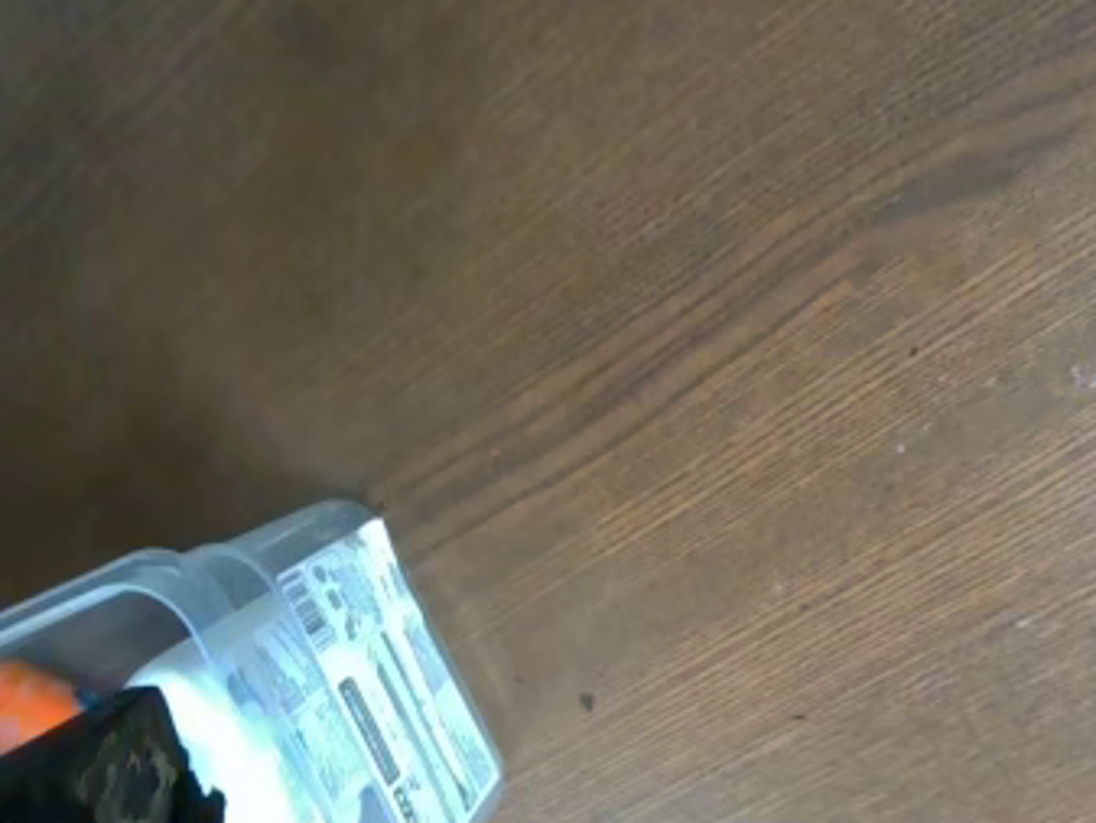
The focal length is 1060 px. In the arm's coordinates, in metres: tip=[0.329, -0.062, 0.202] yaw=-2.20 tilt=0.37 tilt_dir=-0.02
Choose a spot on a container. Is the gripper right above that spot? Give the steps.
Container: pixel (265, 622)
Where the gripper would land: (850, 390)
Error right in the image ≈ -0.139 m
Error up in the image ≈ -0.053 m
Image right, in the arm's axes = (cos(yaw), sin(yaw)) = (cos(-2.20), sin(-2.20)) = (-0.589, -0.808)
Image up, in the arm's axes = (-sin(yaw), cos(yaw)) = (0.808, -0.589)
Move = error right × image right + error up × image up = -0.139 × (-0.589, -0.808) + (-0.053) × (0.808, -0.589) = (0.039, 0.144) m
Target = tip + move = (0.329, -0.062) + (0.039, 0.144) = (0.368, 0.082) m
Distance to move = √(0.039² + 0.144²) = 0.149 m
Lined up (within 0.02 m)? 0.149 ≥ 0.02, so no
